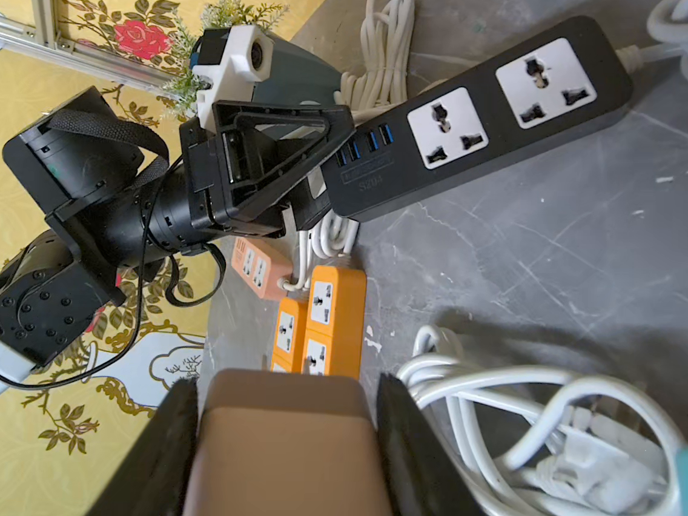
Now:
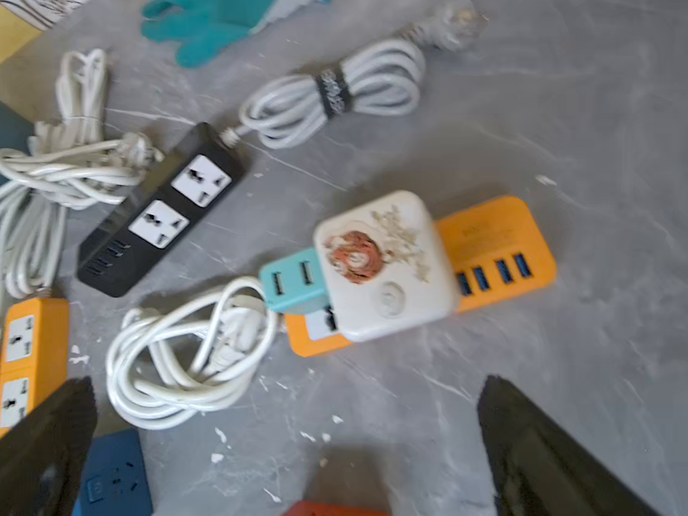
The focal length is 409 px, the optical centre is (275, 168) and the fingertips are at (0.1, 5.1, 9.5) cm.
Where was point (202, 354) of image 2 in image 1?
[523, 450]
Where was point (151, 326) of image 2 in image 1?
[455, 372]
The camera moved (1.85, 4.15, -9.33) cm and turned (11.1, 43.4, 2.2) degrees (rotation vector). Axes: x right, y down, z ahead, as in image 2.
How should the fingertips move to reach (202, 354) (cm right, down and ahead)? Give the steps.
Same point in image 1: (523, 450)
Lens distortion: small
Without the rotation = (523, 450) rotated by (-11.1, -43.4, -2.2) degrees = (208, 525)
Parallax in y = 525 − 354 = 171 px
Pixels from centre = 525 − 168 = 357 px
Depth = (focal length × move down − pixels from centre × move ahead) / parallax = (409 × 4.15 − 357 × (-9.33)) / 171 = (1697.35 − (-3330.81)) / 171 = 5028.16 / 171 = 29.4 cm
Right of the camera ≈ -5.3 cm
Down from the camera ≈ 12.5 cm
Offset = (right, down, depth) − fingertips = (-5.3, 12.5, 29.4) − (0.1, 5.1, 9.5) = (-5.4, 7.4, 19.9) cm
Would closing now pinch that exact spot? no
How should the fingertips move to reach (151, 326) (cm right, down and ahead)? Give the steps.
Same point in image 1: (455, 372)
Lens distortion: small
Without the rotation = (455, 372) rotated by (-11.1, -43.4, -2.2) degrees = (140, 472)
Parallax in y = 472 − 326 = 146 px
Pixels from centre = 472 − 168 = 304 px
Depth = (focal length × move down − pixels from centre × move ahead) / parallax = (409 × 4.15 − 304 × (-9.33)) / 146 = (1697.35 − (-2836.32)) / 146 = 4533.67 / 146 = 31.1 cm
Right of the camera ≈ -9.5 cm
Down from the camera ≈ 11.2 cm
Offset = (right, down, depth) − fingertips = (-9.5, 11.2, 31.1) − (0.1, 5.1, 9.5) = (-9.6, 6.1, 21.6) cm
Would closing now pinch that exact spot? no
